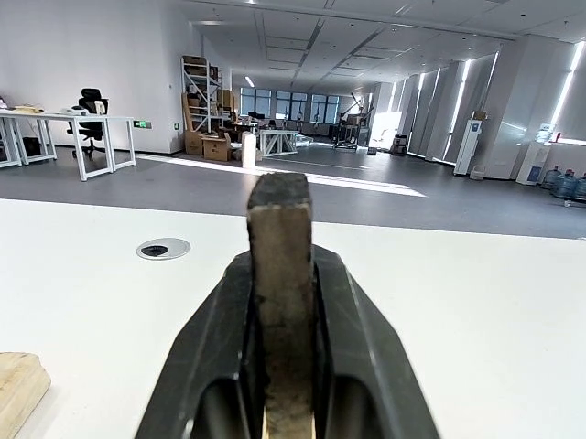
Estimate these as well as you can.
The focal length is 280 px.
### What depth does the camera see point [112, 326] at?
7.7 in

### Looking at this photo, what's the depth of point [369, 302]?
2.5 in

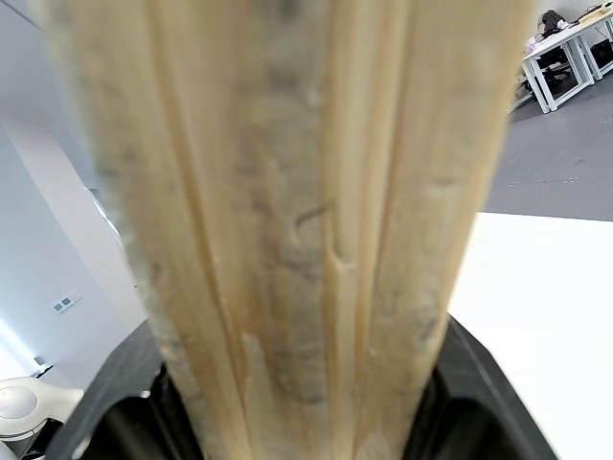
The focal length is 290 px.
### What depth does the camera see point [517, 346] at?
13.9 in

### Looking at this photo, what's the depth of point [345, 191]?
1.7 in

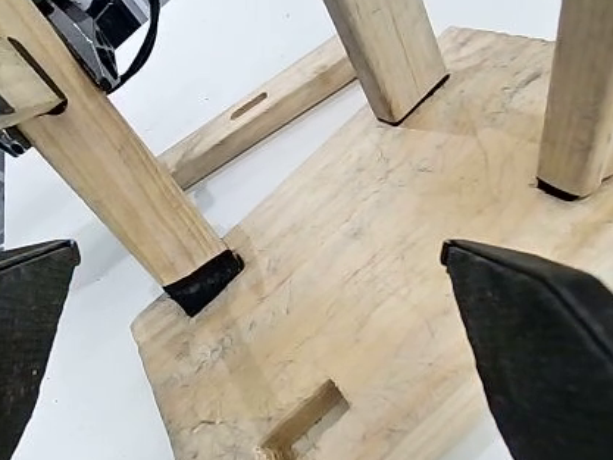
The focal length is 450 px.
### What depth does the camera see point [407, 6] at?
8.0 in

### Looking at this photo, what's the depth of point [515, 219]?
6.6 in

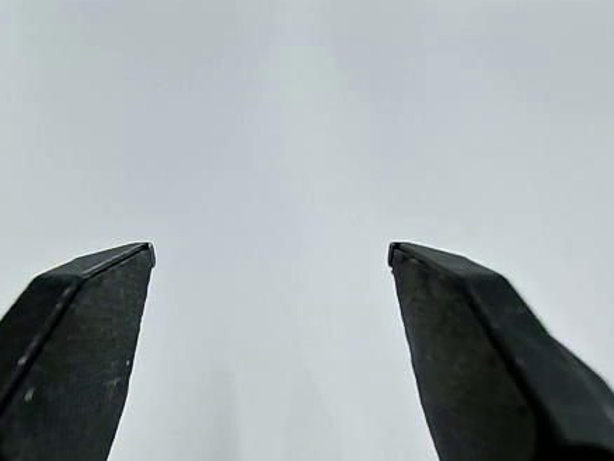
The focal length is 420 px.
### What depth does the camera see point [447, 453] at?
3.0 in

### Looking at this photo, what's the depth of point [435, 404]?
3.2 in

